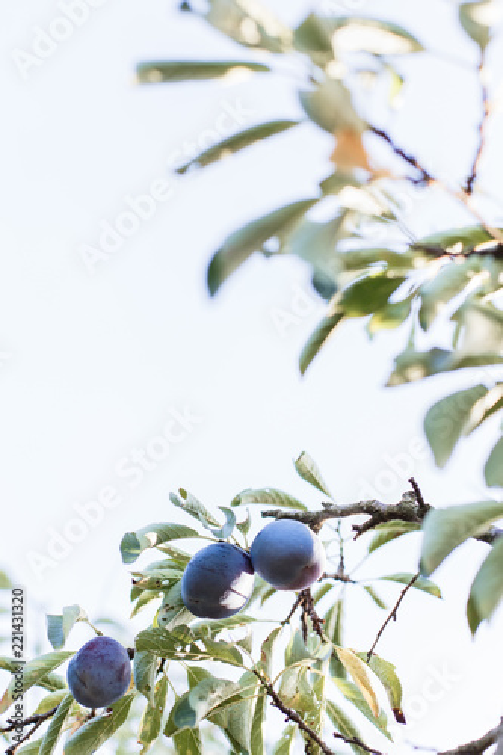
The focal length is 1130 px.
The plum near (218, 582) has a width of 40 mm.
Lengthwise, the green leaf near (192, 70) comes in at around 58 mm.
